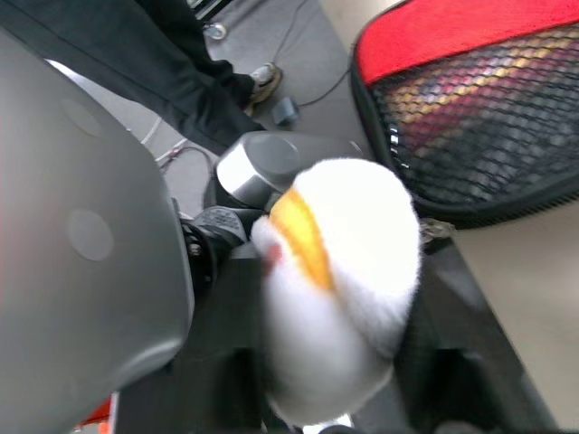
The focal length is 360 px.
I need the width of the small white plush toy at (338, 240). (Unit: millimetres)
29 mm
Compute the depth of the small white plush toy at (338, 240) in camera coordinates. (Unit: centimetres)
6.7 cm
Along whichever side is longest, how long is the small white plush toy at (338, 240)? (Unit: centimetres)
5.2 cm
